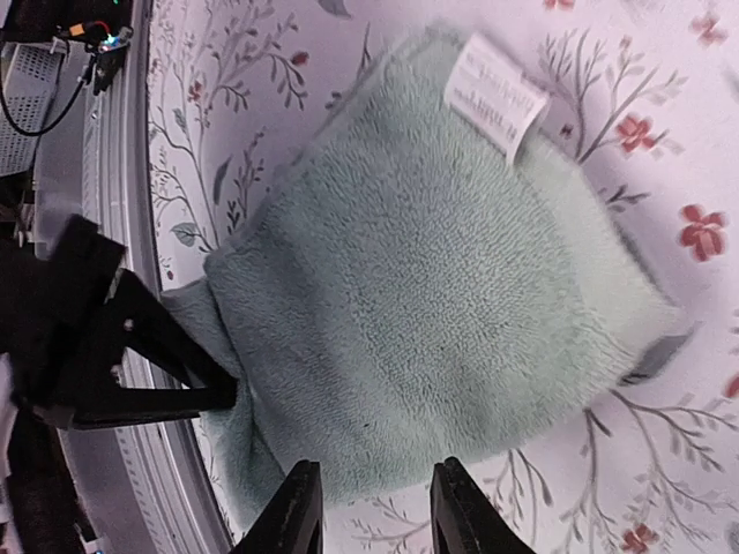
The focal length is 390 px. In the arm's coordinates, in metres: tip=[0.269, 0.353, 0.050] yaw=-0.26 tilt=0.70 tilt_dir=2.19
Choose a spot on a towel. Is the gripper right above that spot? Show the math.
Towel: pixel (430, 300)
Going straight down, the gripper lands at: (445, 419)
Offset right in the image ≈ -0.006 m
Offset up in the image ≈ 0.043 m
Image right, in the arm's axes = (cos(yaw), sin(yaw)) = (cos(-0.26), sin(-0.26)) = (0.966, -0.257)
Image up, in the arm's axes = (-sin(yaw), cos(yaw)) = (0.257, 0.966)
Move = offset right * image right + offset up * image up = -0.006 * (0.966, -0.257) + 0.043 * (0.257, 0.966) = (0.005, 0.043) m
Target = tip + move = (0.269, 0.353) + (0.005, 0.043) = (0.274, 0.396) m
Distance to move = sqrt(0.005^2 + 0.043^2) = 0.043 m
Lined up (within 0.02 m)? 0.043 >= 0.02, so no
